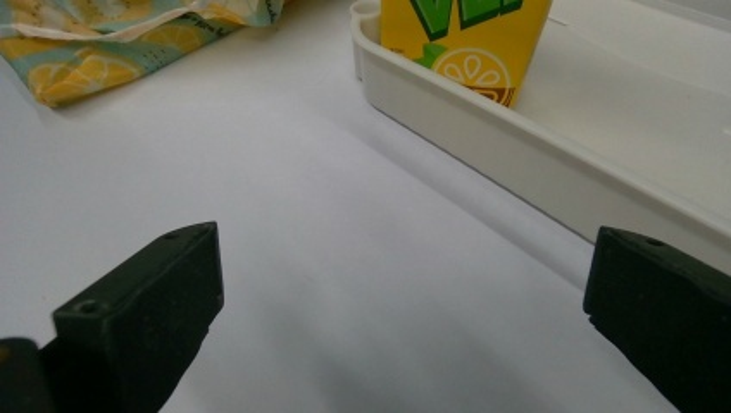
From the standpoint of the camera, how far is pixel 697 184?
0.157 m

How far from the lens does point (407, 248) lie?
0.145 m

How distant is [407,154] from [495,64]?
53 millimetres

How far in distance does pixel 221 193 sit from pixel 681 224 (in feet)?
0.544

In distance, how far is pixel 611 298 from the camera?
3.18 inches

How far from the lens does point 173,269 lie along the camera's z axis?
66mm

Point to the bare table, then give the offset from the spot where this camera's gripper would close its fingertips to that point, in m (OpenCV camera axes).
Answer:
(345,284), offset (-0.016, 0.022, 0.025)

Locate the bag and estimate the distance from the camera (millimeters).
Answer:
(111,43), 199 millimeters

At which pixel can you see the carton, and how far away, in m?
(466, 43), 0.155 m

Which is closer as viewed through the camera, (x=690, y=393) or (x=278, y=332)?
(x=690, y=393)

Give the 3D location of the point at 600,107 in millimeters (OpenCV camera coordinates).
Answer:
(118, -49, 186)

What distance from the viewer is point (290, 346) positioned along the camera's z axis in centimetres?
12.6

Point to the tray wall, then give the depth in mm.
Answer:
(518, 147), 136 mm

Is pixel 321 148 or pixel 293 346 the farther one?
pixel 321 148

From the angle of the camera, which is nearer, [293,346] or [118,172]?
[293,346]

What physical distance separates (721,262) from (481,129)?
0.272ft

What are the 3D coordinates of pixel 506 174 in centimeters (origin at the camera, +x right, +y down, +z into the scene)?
(5.7, -1.3, 15.1)

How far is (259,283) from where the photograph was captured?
0.457 ft

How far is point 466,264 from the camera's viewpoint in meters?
0.140

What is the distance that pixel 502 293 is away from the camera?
133mm

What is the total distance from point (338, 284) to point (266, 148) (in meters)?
0.078
